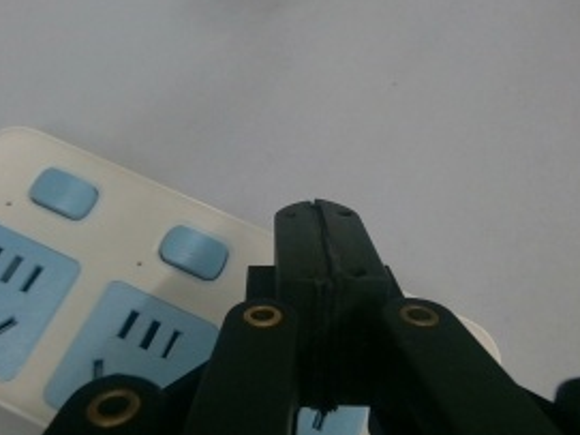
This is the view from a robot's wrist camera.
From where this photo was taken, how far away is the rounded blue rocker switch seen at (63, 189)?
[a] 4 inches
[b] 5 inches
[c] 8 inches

b

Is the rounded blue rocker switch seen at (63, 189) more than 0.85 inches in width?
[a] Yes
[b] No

b

